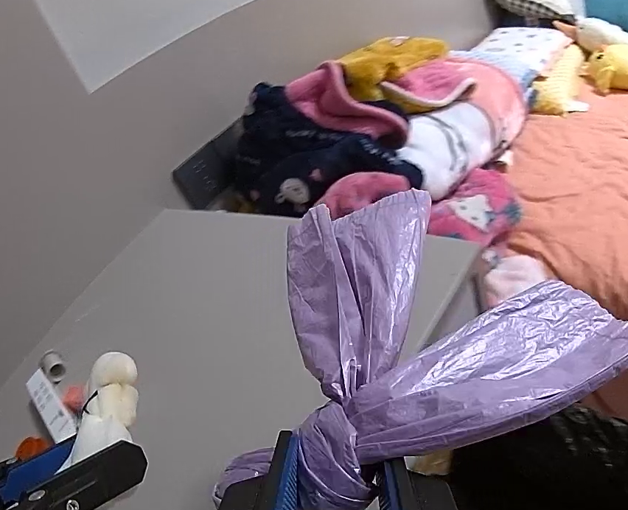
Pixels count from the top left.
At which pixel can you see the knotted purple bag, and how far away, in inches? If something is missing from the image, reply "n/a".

(375, 396), 4.6in

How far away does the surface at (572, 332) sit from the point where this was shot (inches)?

5.1in

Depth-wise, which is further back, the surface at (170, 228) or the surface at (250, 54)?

The surface at (250, 54)

